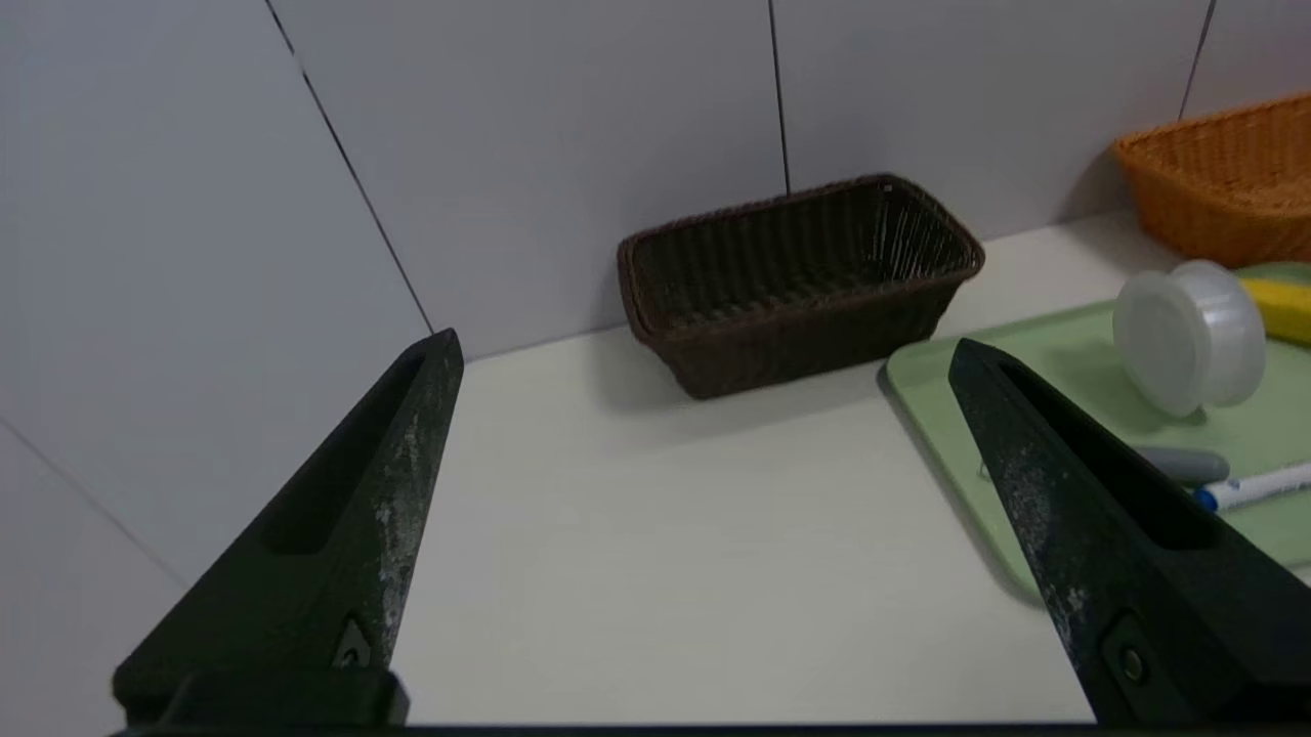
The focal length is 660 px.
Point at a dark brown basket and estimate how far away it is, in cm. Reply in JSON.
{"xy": [780, 288], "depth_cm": 70.3}
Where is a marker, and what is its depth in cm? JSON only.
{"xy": [1235, 492], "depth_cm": 40.4}
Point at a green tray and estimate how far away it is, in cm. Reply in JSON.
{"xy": [1258, 431], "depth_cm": 45.0}
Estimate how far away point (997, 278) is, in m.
0.661
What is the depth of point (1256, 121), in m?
0.652
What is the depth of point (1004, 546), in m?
0.425
